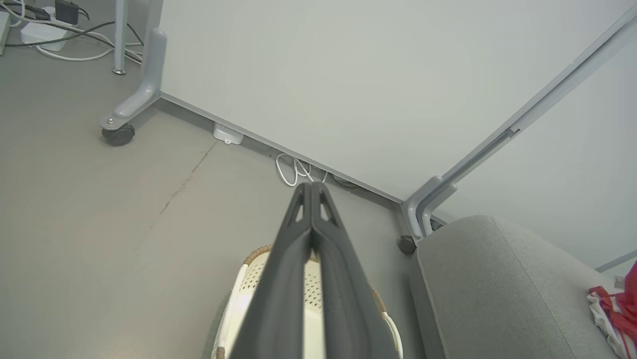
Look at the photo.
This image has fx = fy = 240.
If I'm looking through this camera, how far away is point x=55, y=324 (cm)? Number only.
34.0

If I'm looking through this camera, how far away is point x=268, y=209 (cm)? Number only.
70.5

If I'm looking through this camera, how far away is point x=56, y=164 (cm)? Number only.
49.6

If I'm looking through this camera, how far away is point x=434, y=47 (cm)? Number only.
60.7

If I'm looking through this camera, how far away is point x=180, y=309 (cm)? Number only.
44.2

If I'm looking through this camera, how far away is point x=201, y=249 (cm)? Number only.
53.5

